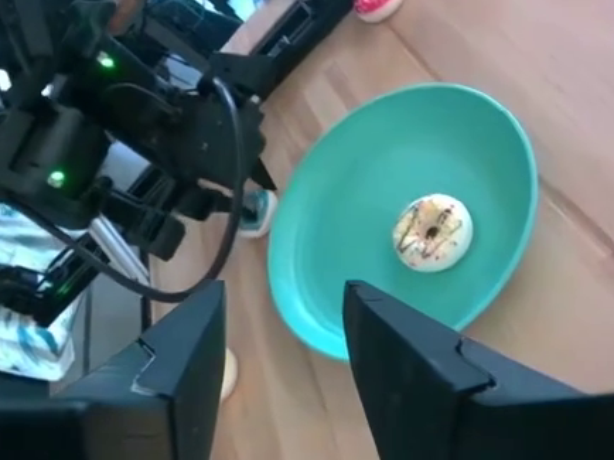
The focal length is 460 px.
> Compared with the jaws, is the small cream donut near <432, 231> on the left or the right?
right
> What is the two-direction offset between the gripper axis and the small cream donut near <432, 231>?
9.7 cm right, 4.2 cm down
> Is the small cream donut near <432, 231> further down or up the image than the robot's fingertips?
up
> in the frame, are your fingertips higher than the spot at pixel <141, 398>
yes
